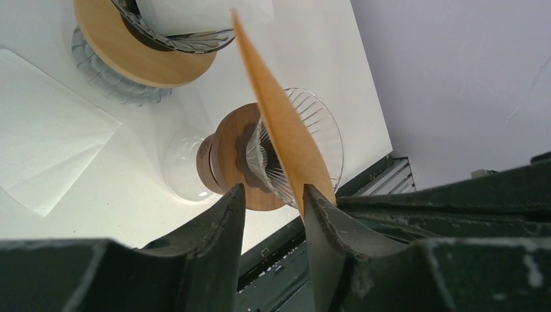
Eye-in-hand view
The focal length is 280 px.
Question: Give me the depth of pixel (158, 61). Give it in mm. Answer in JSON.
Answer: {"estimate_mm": 241}

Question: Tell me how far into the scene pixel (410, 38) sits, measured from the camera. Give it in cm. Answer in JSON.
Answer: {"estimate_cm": 64.5}

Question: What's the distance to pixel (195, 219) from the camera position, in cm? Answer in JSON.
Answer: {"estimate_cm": 9.7}

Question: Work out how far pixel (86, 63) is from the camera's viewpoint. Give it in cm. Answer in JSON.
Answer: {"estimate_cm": 29.8}

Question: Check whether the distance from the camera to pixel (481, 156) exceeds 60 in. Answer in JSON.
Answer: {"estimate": false}

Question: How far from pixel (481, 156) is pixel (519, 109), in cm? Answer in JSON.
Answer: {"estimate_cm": 12.1}

